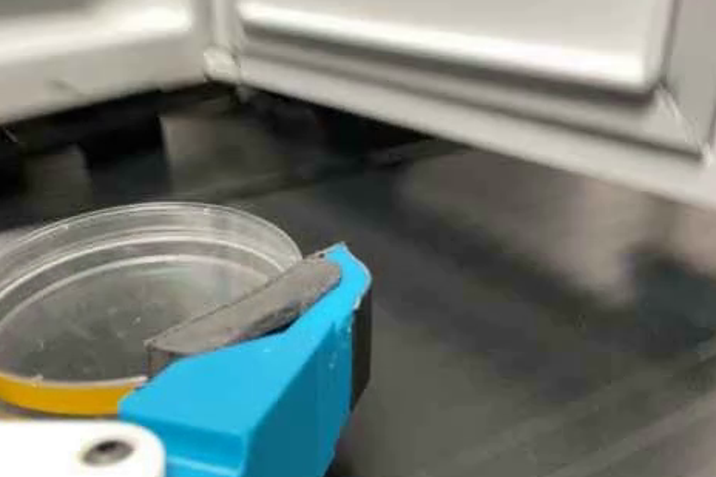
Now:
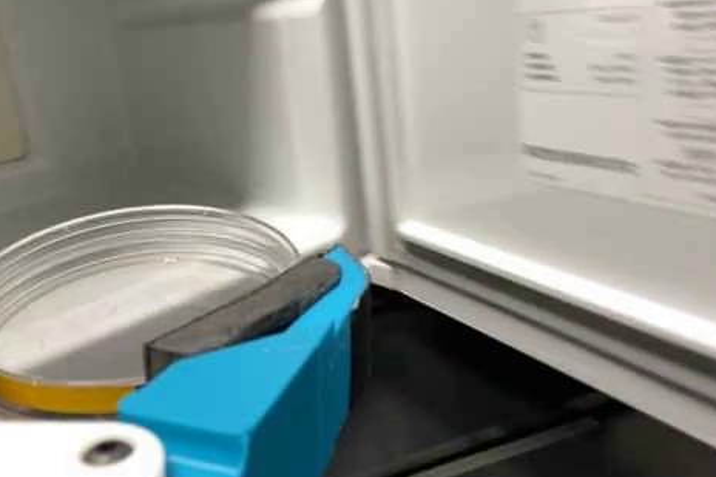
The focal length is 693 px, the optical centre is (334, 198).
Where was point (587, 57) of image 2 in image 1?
out of view
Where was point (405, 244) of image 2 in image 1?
[246, 29]
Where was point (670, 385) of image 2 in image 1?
[437, 96]
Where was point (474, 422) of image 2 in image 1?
[296, 166]
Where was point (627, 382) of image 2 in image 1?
[409, 103]
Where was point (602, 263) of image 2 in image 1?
[396, 7]
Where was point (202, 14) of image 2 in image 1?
out of view
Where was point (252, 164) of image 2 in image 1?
out of view
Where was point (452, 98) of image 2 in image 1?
out of view
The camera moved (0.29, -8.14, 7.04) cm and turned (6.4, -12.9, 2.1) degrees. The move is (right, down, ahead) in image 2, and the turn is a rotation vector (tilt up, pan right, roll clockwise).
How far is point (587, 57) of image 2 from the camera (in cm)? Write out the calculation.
Same point in image 1: out of view, so can't triangulate
Estimated depth ~ 23.9 cm
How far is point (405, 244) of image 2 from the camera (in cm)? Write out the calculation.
Same point in image 1: (246, 29)
Lens distortion: small
Without the rotation = (246, 29) rotated by (-6.4, 12.9, -2.1) degrees = (398, 110)
Shift in y = 110 - 244 = -134 px
Pixels from centre = 110 - 198 = -88 px
Depth = (focal length * move down - pixels from centre * move ahead) / shift = (693 * (-8.14) - (-88) * 7.04) / (-134) = (-5641.02 - (-619.52)) / (-134) = -5021.5 / (-134) = 37.5 cm
